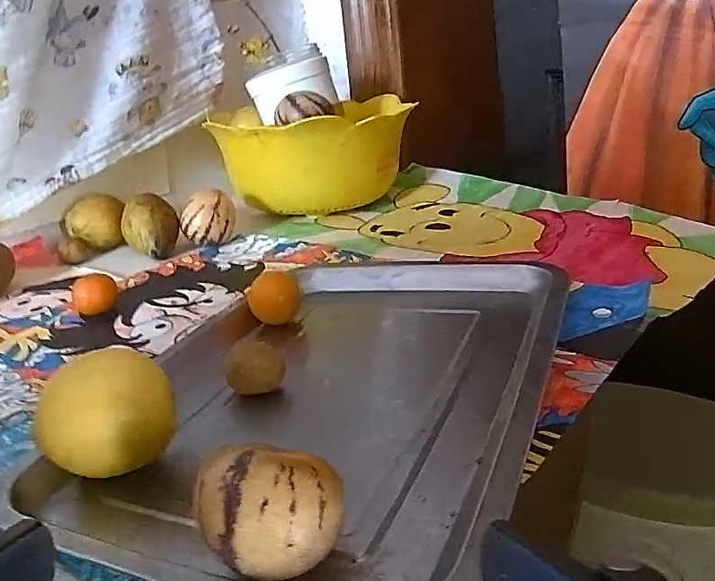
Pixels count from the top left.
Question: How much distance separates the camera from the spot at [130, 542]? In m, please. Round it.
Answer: 0.22 m

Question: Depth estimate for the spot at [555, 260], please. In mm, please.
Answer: 500 mm

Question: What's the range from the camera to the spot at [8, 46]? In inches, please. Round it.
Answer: 19 in

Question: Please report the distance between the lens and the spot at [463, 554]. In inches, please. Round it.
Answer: 7 in

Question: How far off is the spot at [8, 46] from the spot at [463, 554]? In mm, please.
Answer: 535 mm

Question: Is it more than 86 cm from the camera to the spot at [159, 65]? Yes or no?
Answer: no

